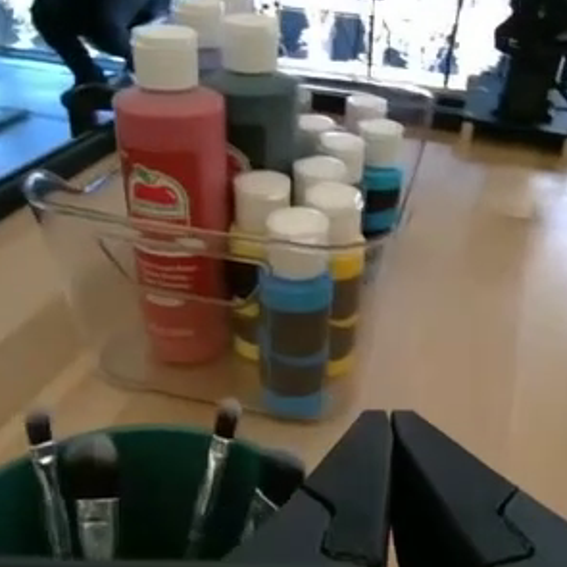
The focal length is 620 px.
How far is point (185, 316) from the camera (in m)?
0.30
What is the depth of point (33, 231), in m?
0.46
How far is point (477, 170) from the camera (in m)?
0.60
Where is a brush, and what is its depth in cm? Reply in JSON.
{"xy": [93, 458], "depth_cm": 13.1}
